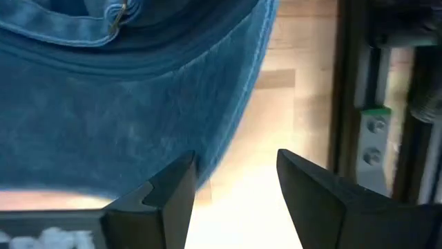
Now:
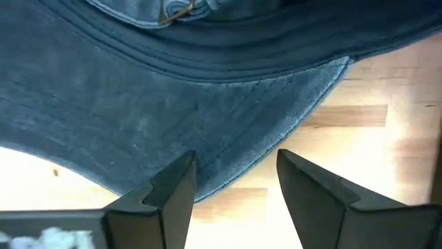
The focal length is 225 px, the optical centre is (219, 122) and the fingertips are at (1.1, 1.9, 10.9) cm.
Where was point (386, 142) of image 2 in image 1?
[296, 99]
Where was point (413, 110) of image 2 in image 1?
[312, 73]
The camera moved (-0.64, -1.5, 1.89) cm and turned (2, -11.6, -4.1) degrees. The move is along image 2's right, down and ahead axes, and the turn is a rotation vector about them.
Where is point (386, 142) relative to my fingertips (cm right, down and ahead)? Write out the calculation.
Same point in image 1: (296, 99)
Lens distortion: small
Corrected for the turn = (296, 99) rotated by (-2, 11.6, 4.1) degrees = (353, 113)
Shift in x = 353 - 386 = -33 px
Pixels from centre = 353 - 219 = 134 px
Depth = (focal length * move right - pixels from centre * move ahead) / shift = (225 * (-0.64) - 134 * 1.89) / (-33) = (-144 - 253.26) / (-33) = -397.26 / (-33) = 12.0 cm
Right of the camera = (x - centre x) * depth / focal length = (386 - 219) * 12.0 / 225 = 8.9 cm
Down from the camera = (y - centre y) * depth / focal length = (142 - 122) * 12.0 / 225 = 1.1 cm
Offset = (right, down, depth) - fingertips = (8.9, 1.1, 12.0) - (1.1, 1.9, 10.9) = (7.8, -0.8, 1.1) cm
Is that point where the fingertips would close? no
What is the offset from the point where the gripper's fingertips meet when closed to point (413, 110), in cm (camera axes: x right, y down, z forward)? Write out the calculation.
Same point in image 1: (312, 73)
Lens distortion: small
Corrected for the turn = (312, 73) rotated by (-2, 11.6, 4.1) degrees = (374, 85)
Shift in x = 374 - 413 = -39 px
Pixels from centre = 374 - 219 = 155 px
Depth = (focal length * move right - pixels from centre * move ahead) / shift = (225 * (-0.64) - 155 * 1.89) / (-39) = (-144 - 292.95) / (-39) = -436.95 / (-39) = 11.2 cm
Right of the camera = (x - centre x) * depth / focal length = (413 - 219) * 11.2 / 225 = 9.7 cm
Down from the camera = (y - centre y) * depth / focal length = (110 - 122) * 11.2 / 225 = -0.6 cm
Offset = (right, down, depth) - fingertips = (9.7, -0.6, 11.2) - (1.1, 1.9, 10.9) = (8.6, -2.5, 0.3) cm
Is that point where the fingertips would close? no
